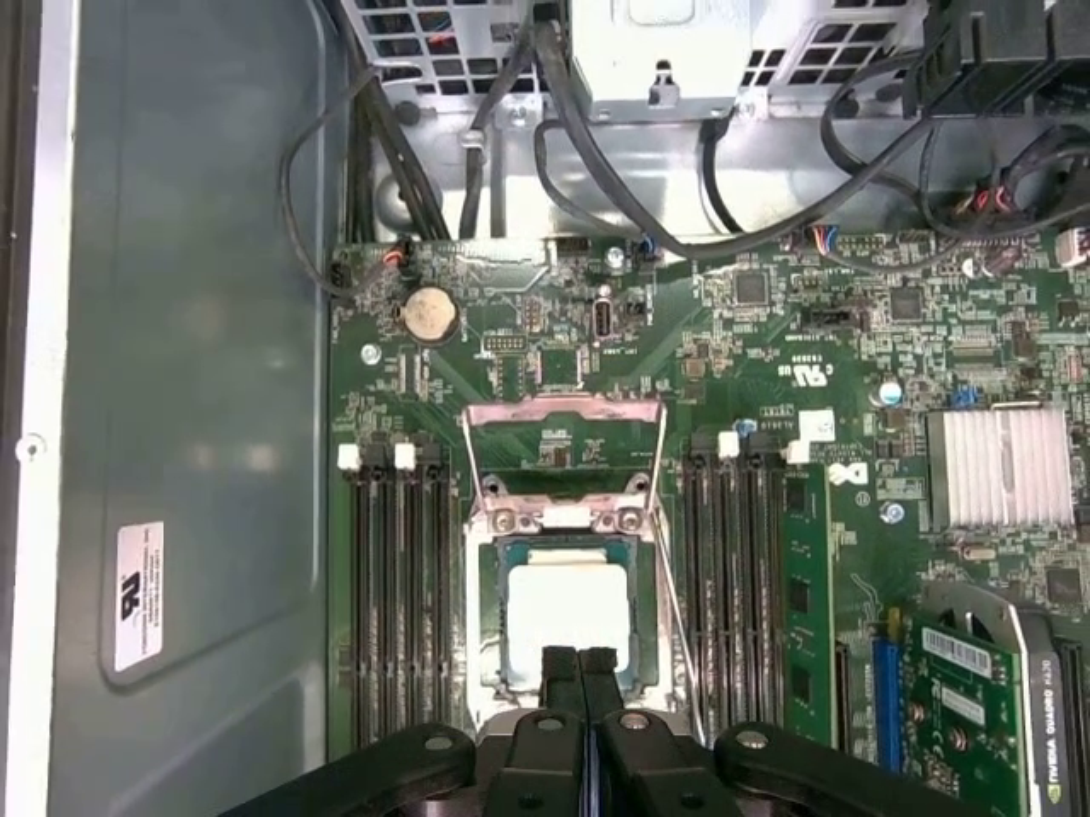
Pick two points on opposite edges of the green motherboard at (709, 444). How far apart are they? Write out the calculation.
Real size ~ 17.5 cm
Endpoints: (709, 262), (709, 736)
Size in the image = 736 - 262 = 474 px
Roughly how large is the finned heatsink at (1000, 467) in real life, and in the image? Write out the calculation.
Real size ~ 4.6 cm
Endpoints: (932, 471), (1068, 465)
Size in the image = sqrt((1068 - 932)**2 + (471 - 465)**2) = 136 px
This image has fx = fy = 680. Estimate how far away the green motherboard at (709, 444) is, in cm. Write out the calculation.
Depth = focal length * real size / size in the image = 680 * 17.5 / 474 = 25.1 cm
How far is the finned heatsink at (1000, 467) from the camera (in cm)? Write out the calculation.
Depth = focal length * real size / size in the image = 680 * 4.6 / 136 = 23.0 cm
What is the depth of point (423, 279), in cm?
26.3
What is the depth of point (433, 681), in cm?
24.8
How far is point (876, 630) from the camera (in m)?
0.246
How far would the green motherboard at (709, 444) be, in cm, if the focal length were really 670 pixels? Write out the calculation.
Depth = focal length * real size / size in the image = 670 * 17.5 / 474 = 24.7 cm
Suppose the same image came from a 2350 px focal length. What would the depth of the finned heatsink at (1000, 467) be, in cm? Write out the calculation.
Depth = focal length * real size / size in the image = 2350 * 4.6 / 136 = 79.5 cm
